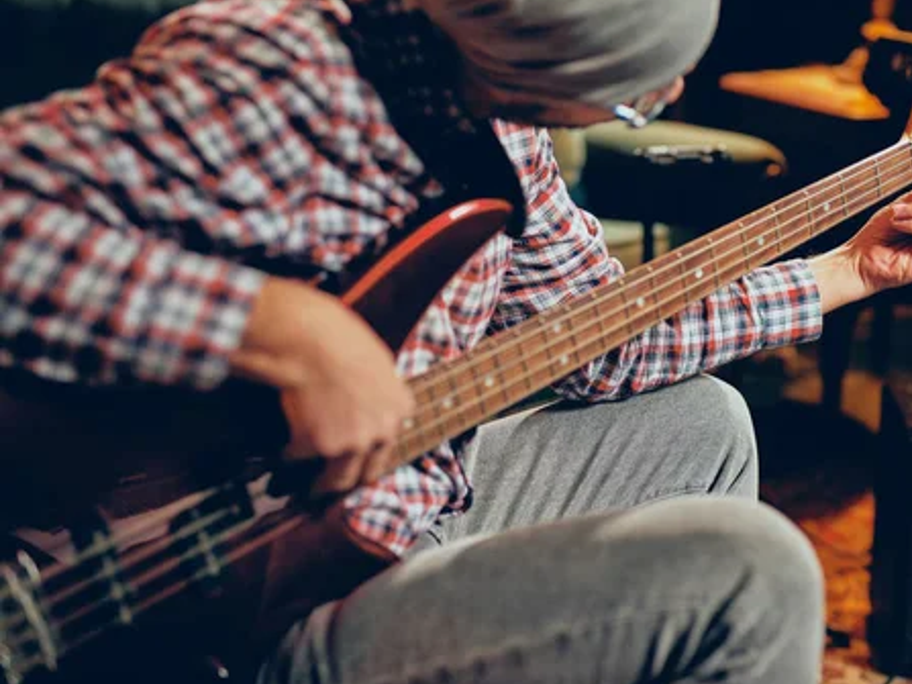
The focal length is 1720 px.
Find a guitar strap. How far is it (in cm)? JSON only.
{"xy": [429, 119], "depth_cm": 159.2}
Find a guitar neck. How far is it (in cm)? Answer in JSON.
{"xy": [637, 301], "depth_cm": 172.6}
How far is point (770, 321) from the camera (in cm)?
193.3
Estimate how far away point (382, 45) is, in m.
1.538
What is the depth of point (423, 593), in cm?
148.0
